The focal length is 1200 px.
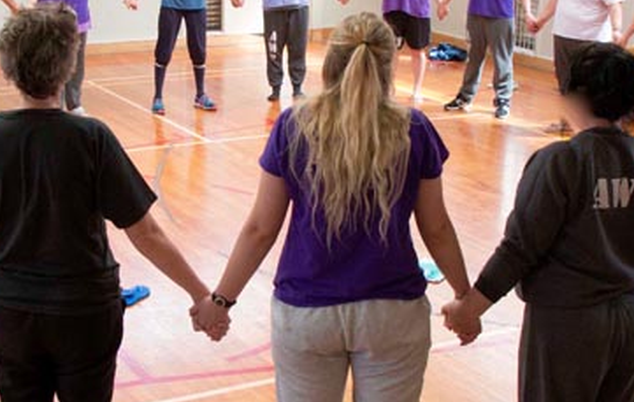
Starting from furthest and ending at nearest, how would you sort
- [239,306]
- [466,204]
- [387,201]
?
1. [466,204]
2. [239,306]
3. [387,201]

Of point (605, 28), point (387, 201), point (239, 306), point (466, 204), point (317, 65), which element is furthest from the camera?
point (317, 65)

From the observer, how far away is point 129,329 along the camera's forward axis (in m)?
5.77

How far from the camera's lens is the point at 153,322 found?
5.88m

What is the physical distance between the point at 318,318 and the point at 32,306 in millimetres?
762

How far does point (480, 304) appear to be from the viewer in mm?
3271

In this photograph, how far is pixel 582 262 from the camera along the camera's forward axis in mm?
3202

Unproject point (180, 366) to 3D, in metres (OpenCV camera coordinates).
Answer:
(-0.62, 0.74, 5.36)

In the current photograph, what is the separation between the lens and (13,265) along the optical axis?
125 inches

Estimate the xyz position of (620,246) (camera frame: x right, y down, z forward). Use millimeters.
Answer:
(808, 122, 3218)

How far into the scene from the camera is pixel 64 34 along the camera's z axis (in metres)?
3.17

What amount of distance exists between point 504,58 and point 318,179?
8.09 metres

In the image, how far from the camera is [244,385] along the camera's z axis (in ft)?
16.9

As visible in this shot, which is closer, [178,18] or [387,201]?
[387,201]

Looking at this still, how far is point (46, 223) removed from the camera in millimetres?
3113

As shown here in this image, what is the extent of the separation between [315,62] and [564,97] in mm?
10243

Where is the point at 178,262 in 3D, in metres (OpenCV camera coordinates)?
(-0.39, 0.17, 3.32)

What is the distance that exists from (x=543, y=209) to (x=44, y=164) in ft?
4.26

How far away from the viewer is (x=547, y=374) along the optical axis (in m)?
3.30

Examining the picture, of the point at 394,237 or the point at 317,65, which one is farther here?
the point at 317,65

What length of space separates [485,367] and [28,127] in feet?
9.51

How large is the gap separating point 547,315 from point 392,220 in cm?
54

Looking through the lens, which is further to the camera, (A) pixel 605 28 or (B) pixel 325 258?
(A) pixel 605 28
